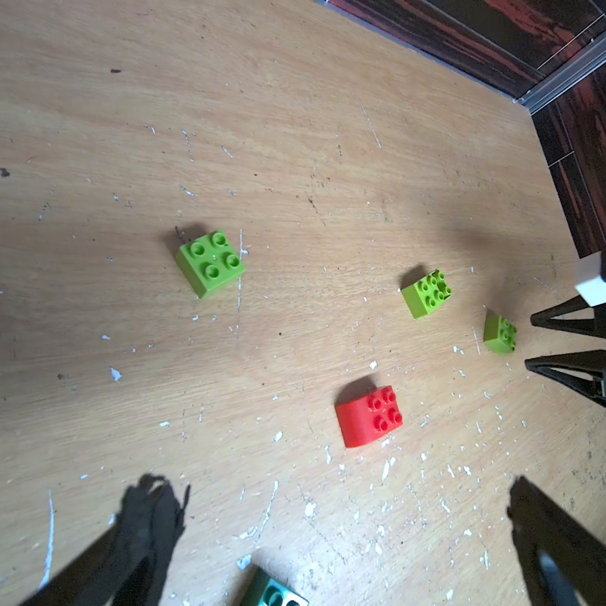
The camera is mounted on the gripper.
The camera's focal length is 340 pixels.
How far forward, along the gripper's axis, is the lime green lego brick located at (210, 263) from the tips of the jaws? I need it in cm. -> Roughly 15.1 cm ahead of the tips.
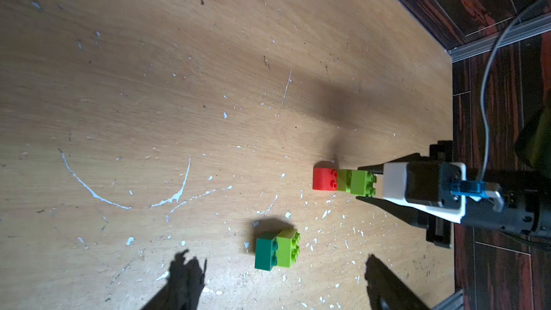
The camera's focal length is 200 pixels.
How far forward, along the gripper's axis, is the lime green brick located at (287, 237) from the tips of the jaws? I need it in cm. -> Roughly 11.8 cm ahead of the tips.
